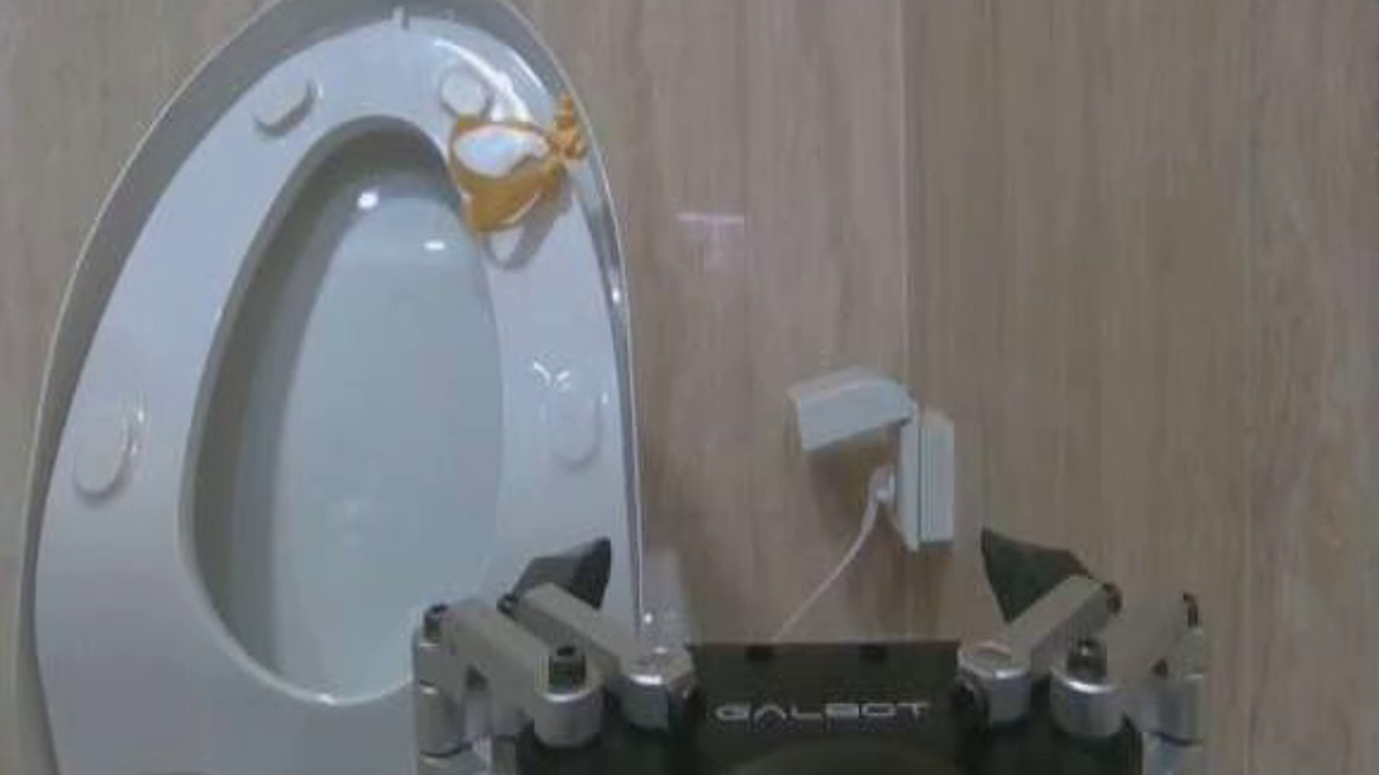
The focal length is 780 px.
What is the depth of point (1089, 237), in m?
0.483
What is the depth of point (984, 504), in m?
0.653
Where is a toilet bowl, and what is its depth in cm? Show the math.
Location: (337, 401)
Edges: (39, 428), (631, 421)
Span in pixels = √((631 - 39)² + (428 - 421)²) = 592 px
Actual span ≈ 39.6 cm
Distance = focal length × actual span / span in pixels = 780 × 39.6 / 592 = 52.2 cm
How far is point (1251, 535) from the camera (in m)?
0.346
